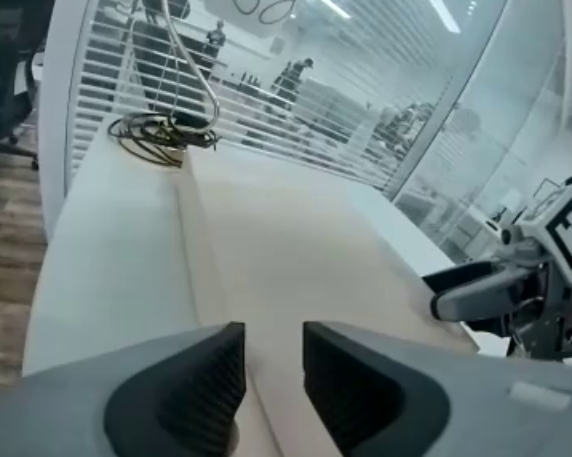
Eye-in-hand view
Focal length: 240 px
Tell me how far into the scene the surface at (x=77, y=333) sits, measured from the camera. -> around 12.3 centimetres
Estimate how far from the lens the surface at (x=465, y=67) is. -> around 65.3 centimetres
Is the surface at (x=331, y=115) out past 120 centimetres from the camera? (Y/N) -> N
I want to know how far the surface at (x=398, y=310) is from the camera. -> around 19.5 centimetres
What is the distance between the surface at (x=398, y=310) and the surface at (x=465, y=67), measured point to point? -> around 96.8 centimetres
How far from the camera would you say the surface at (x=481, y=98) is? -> around 78.2 centimetres
